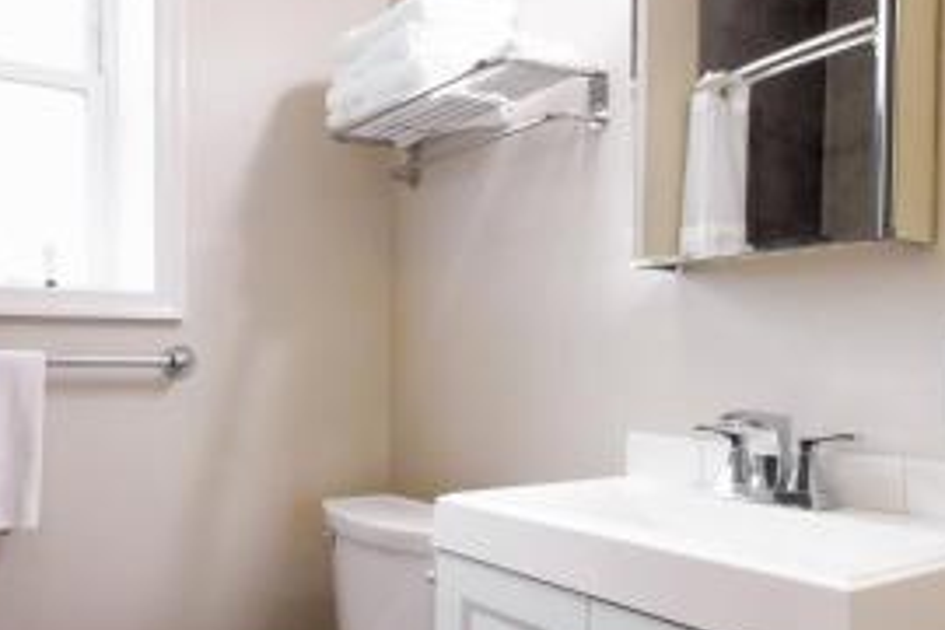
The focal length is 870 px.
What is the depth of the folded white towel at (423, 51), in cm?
154.1
